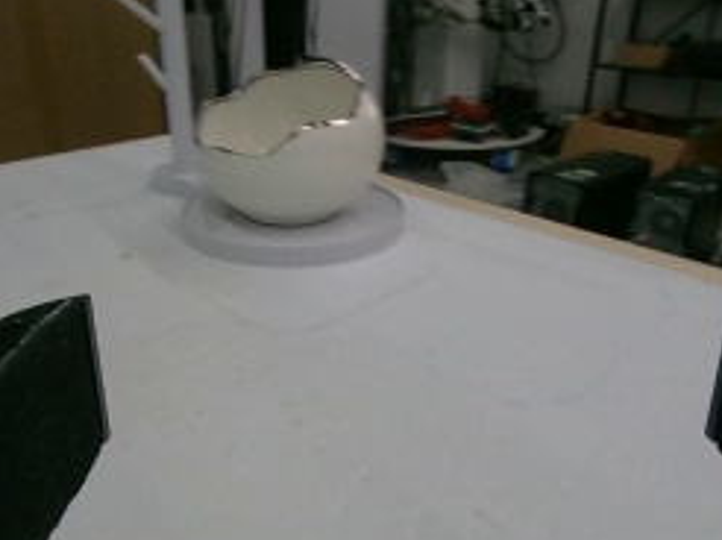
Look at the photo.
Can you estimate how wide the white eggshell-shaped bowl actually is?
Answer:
12.5 cm or so.
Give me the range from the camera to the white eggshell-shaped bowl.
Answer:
I'd estimate 40.8 cm.
